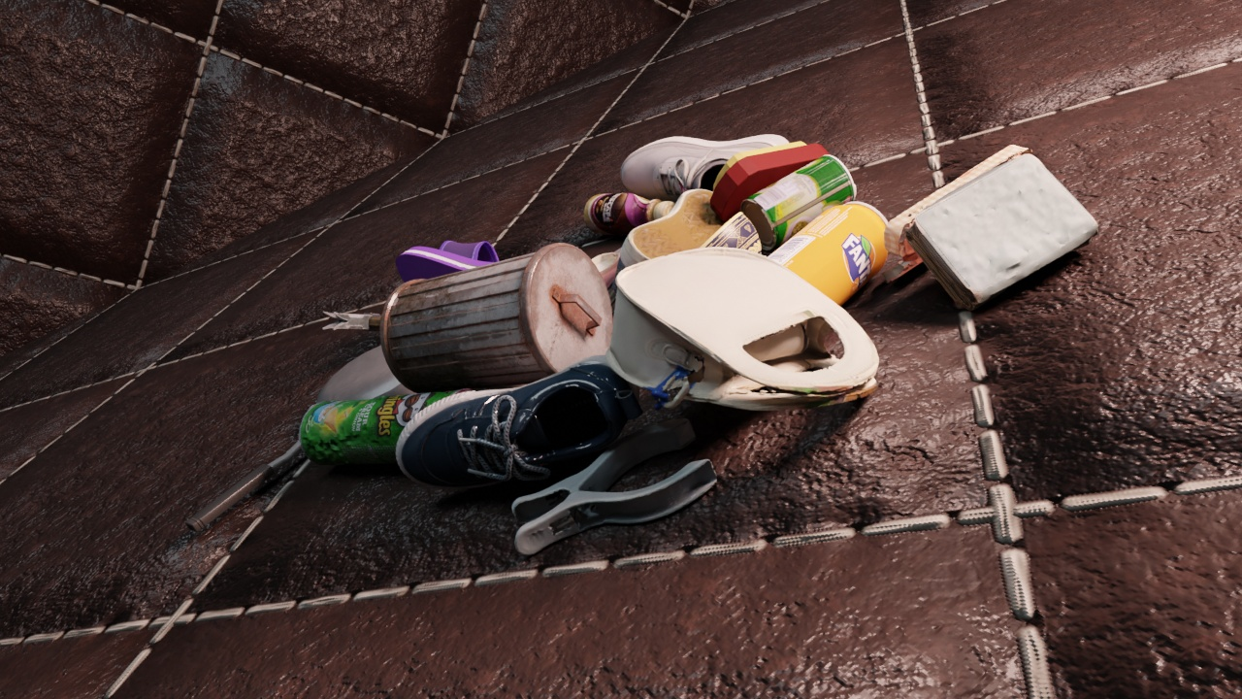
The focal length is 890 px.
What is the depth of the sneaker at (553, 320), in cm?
100.1
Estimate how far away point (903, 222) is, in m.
0.826
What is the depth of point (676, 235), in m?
1.011
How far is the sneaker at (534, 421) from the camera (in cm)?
74.9
